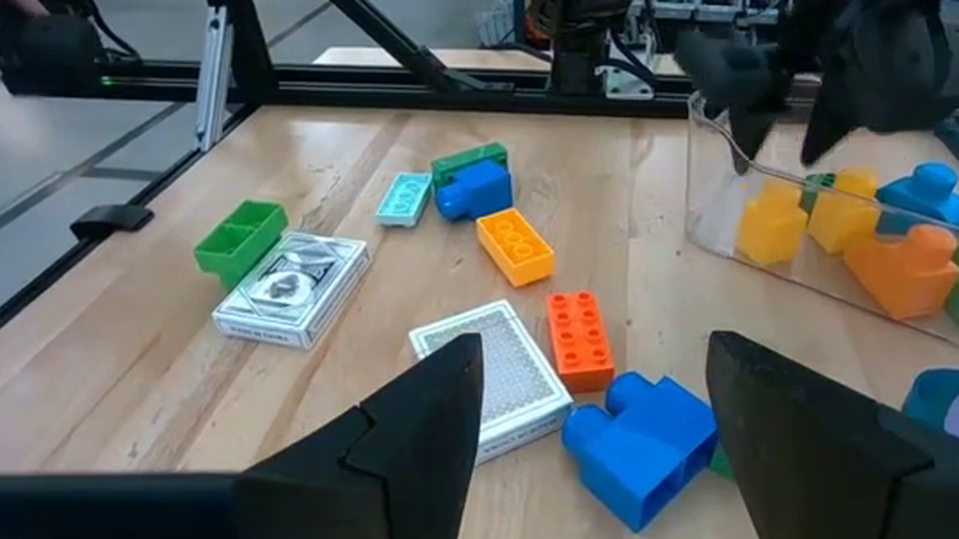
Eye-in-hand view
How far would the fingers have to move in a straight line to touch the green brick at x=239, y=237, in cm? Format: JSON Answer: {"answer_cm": 37.3}
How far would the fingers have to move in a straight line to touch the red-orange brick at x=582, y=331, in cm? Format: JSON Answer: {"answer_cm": 23.8}
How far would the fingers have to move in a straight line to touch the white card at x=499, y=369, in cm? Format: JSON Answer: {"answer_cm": 22.5}
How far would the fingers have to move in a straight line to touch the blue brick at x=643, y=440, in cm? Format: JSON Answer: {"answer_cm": 18.4}
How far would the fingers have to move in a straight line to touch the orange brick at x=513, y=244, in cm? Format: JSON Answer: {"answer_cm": 30.3}
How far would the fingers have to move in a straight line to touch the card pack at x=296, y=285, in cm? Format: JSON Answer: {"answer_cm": 32.5}
